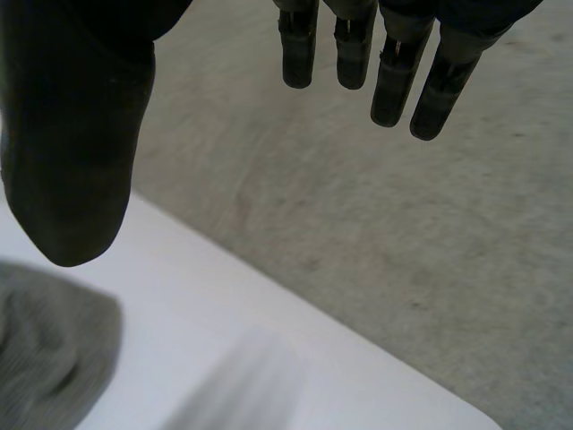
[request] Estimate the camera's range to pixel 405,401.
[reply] 533 millimetres
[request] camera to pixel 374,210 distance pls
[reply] 644 millimetres
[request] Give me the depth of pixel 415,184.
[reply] 619 millimetres
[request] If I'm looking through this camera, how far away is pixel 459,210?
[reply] 604 millimetres
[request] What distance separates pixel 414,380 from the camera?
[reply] 612 millimetres
